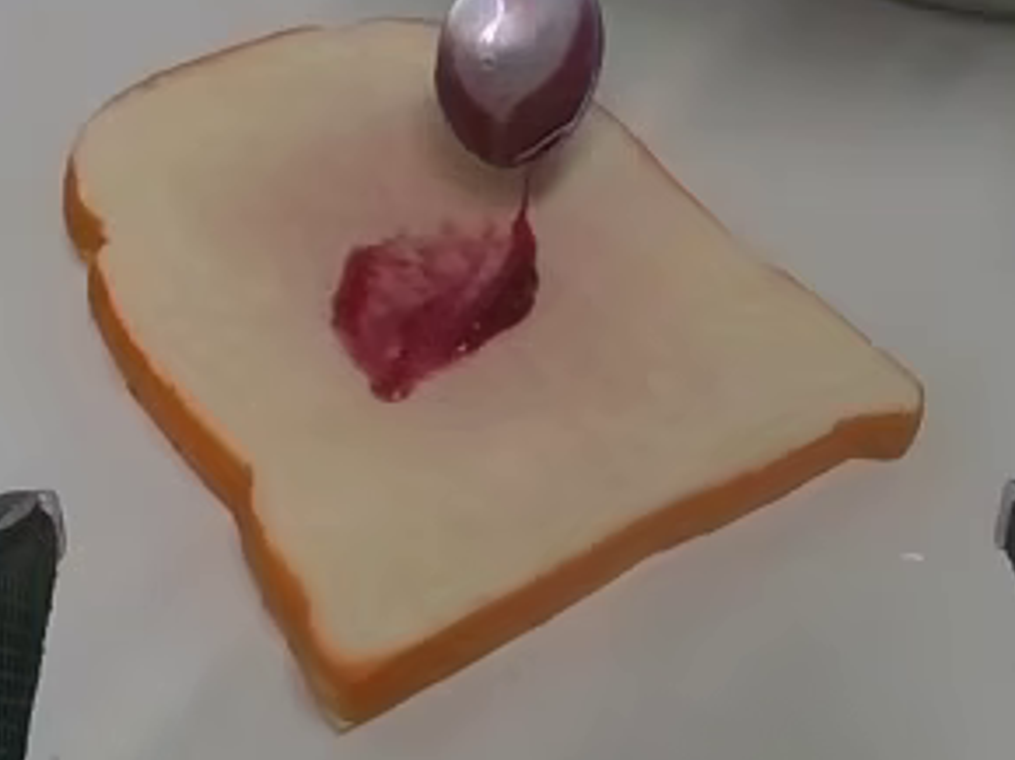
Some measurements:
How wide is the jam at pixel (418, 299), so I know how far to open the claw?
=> 3.6 cm
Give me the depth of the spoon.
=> 23.0 cm
